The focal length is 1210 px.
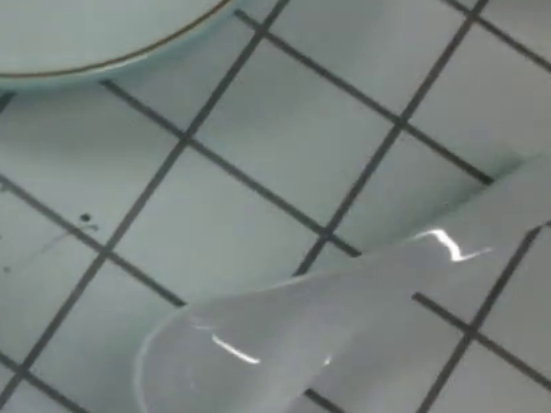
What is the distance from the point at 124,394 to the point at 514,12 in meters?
0.17

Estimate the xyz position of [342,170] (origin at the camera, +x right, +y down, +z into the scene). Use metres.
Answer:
(0.020, -0.011, 0.369)

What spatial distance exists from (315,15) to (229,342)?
105mm

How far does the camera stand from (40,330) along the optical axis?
333 millimetres

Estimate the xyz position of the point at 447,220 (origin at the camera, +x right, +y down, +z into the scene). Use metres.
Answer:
(0.050, 0.004, 0.370)

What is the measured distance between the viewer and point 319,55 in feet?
1.23

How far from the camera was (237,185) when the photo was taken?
0.36 metres

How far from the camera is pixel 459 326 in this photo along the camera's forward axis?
37.0cm

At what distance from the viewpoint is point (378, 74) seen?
0.38 meters

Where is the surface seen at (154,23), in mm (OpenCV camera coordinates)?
(-34, -52, 345)

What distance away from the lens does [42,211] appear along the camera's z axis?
340 millimetres

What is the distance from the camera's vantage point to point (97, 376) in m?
0.34

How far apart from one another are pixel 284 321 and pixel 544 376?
8.2 cm

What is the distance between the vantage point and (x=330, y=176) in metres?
0.37

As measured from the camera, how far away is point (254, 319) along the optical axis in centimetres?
34.6

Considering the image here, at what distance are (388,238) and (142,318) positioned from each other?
3.06 inches
